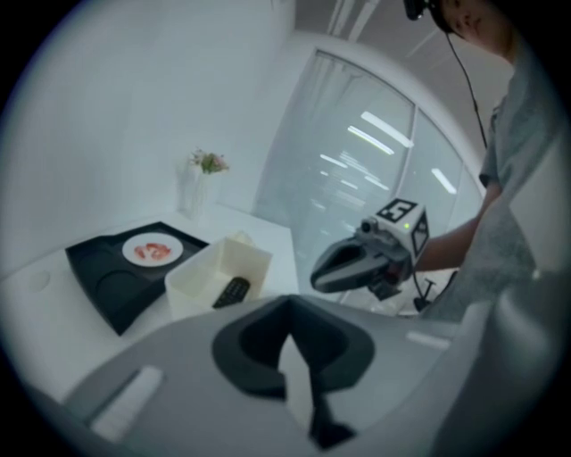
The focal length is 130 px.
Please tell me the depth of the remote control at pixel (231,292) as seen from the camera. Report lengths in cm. about 24.8 centimetres
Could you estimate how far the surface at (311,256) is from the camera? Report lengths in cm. about 110.5 centimetres
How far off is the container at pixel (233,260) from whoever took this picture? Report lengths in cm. about 30.4 centimetres
